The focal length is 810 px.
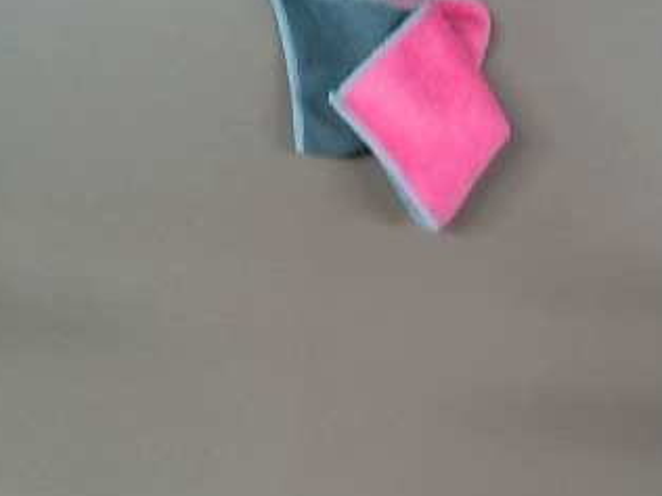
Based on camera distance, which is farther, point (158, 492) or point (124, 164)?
point (158, 492)

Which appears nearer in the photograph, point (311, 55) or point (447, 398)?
point (311, 55)

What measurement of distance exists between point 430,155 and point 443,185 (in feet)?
0.066

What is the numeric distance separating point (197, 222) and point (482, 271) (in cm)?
19.3

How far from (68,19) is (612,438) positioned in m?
0.460

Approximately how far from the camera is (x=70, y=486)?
0.621 meters

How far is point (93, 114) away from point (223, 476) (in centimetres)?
26.7

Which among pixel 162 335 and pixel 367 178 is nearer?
pixel 367 178

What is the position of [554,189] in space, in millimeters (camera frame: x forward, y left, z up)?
(530, -148, 39)

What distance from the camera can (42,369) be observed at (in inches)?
23.69

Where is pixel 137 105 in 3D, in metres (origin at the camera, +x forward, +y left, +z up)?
(0.556, 0.121, 0.090)

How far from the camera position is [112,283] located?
1.906 ft

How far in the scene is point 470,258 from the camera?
54.7cm

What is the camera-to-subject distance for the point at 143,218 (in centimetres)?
56.9

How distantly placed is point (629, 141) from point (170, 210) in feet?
1.005

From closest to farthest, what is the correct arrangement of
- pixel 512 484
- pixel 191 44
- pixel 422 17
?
pixel 422 17 < pixel 191 44 < pixel 512 484

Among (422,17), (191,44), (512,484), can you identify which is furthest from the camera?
(512,484)

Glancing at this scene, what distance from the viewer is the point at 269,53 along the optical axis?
53.8 cm

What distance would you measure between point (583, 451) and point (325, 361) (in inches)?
7.87

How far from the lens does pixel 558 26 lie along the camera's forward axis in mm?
510

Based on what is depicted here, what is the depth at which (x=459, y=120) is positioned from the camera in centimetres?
50.8

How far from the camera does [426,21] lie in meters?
0.502

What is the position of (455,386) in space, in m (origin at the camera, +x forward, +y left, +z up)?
(0.568, -0.089, -0.099)
